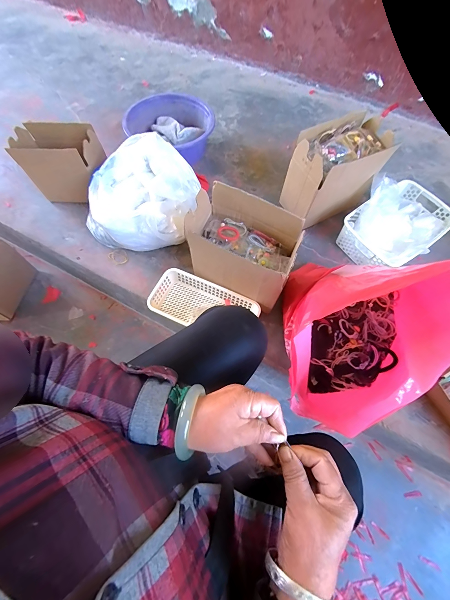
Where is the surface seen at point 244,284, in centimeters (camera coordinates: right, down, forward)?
(4.5, -3.6, 60.0)

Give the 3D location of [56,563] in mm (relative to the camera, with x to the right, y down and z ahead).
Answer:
(-94, 148, 147)

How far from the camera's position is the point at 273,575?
235 millimetres

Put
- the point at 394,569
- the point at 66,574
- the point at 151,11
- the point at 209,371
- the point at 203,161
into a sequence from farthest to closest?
the point at 151,11 → the point at 203,161 → the point at 394,569 → the point at 209,371 → the point at 66,574

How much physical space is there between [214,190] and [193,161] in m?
0.366

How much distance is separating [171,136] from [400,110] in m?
0.951

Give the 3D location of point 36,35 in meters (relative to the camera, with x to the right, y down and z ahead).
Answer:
(-0.881, -1.238, 1.226)

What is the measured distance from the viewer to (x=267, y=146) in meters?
0.947

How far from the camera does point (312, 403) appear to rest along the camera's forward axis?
0.530 meters

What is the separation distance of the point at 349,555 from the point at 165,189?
1.037 metres

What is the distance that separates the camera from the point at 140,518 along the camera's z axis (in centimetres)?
19.6

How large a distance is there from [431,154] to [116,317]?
1.297 metres

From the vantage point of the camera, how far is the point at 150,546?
18.2 centimetres

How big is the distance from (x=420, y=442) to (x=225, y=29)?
1.598 metres

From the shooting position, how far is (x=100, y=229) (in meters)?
0.732

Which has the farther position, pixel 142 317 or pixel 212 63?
pixel 212 63

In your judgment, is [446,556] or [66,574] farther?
[446,556]

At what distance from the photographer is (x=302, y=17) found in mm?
967

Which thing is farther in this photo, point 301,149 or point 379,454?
point 379,454

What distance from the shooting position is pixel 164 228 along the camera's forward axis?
2.123 ft

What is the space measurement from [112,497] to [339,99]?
1.480m

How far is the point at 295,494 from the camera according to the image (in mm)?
251

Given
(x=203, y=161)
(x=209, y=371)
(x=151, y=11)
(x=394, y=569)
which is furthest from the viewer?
(x=151, y=11)
